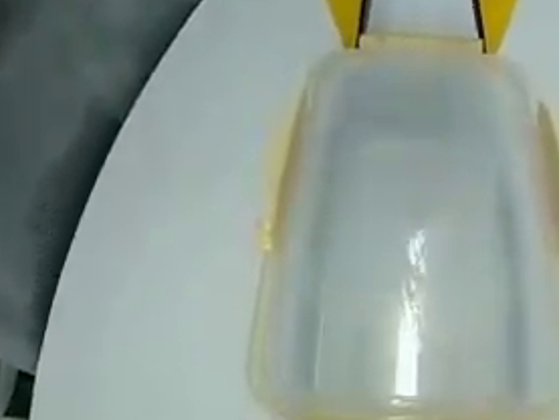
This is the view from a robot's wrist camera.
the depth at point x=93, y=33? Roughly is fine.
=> About 34 cm
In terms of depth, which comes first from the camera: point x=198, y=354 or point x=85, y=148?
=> Point x=198, y=354
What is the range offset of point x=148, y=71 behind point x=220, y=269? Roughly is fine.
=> About 15 cm
